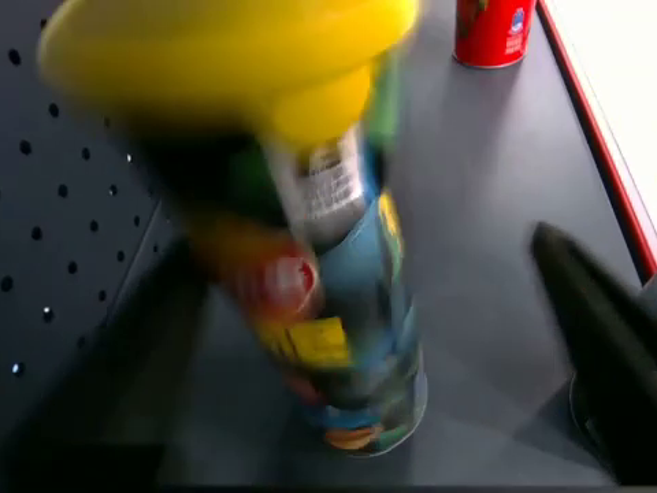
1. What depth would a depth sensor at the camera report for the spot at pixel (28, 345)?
19.2 centimetres
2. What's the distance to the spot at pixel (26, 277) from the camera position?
19.2 centimetres
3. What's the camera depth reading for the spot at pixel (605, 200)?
29.3 centimetres
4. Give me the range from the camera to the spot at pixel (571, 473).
20.6 centimetres
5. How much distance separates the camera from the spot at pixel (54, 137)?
21.0 centimetres
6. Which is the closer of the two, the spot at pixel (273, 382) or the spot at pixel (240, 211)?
the spot at pixel (240, 211)
